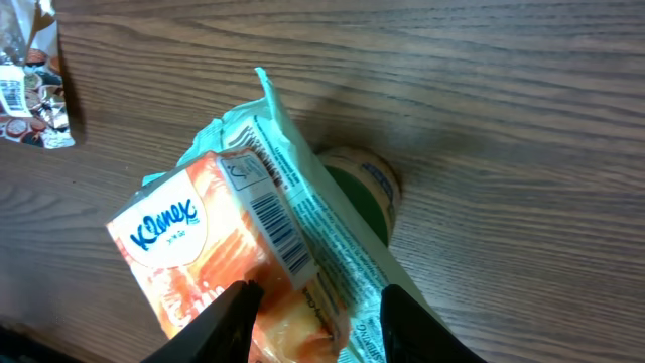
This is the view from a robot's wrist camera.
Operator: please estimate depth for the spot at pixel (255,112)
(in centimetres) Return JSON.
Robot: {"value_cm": 11.2}
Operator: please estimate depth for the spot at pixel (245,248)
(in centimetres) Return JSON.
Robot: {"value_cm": 9.5}
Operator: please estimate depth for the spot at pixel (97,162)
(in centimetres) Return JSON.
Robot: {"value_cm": 28.7}
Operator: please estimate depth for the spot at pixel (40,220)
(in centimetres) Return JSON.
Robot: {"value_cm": 33.6}
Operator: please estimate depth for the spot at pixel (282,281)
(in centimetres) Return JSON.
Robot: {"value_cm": 9.5}
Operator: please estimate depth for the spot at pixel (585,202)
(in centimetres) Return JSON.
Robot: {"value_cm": 17.4}
